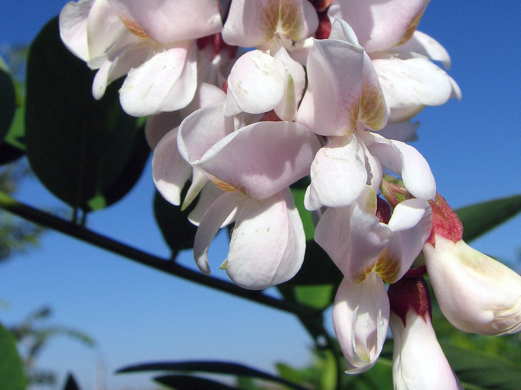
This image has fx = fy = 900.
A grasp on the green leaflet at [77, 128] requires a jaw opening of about 1.9 cm.
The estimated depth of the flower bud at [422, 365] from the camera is 11.8 cm.
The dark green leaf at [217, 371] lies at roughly 17.0 cm from the camera.
